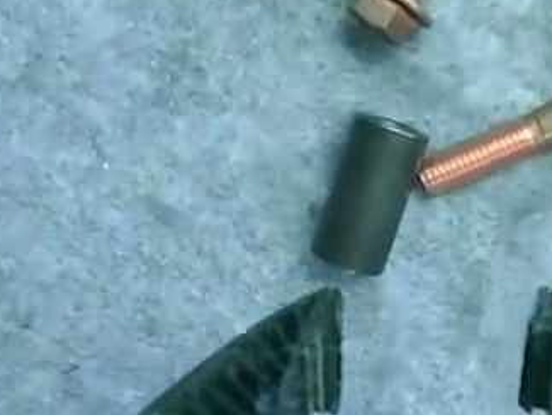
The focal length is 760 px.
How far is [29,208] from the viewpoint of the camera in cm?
19.6

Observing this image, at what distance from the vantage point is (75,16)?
186mm

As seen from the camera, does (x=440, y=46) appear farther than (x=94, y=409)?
No

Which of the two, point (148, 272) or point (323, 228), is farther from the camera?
point (148, 272)

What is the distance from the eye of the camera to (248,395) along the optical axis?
104 mm

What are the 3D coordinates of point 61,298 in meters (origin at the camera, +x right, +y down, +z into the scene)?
(-0.051, 0.022, 0.199)

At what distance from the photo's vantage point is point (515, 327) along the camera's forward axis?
0.588 feet

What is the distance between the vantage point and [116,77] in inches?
7.37

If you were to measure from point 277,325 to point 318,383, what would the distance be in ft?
0.034

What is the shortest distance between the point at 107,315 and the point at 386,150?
0.082m

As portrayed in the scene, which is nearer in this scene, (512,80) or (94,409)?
(512,80)

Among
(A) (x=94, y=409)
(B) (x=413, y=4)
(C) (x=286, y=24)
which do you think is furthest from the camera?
(A) (x=94, y=409)

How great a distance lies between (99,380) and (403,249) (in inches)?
3.23

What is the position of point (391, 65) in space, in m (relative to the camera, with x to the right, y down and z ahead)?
(0.026, -0.033, 0.175)

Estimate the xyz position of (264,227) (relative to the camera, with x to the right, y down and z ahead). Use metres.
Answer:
(-0.003, 0.005, 0.187)

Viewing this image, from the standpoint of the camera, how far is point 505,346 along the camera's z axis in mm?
181

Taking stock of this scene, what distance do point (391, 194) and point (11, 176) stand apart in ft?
0.302

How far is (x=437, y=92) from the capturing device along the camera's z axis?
0.570 feet

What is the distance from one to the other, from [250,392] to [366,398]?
92mm

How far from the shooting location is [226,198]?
187mm

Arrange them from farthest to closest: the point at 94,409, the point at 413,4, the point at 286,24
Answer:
the point at 94,409
the point at 286,24
the point at 413,4

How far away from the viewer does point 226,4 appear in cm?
18.0

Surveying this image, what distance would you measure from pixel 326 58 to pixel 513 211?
5.7cm
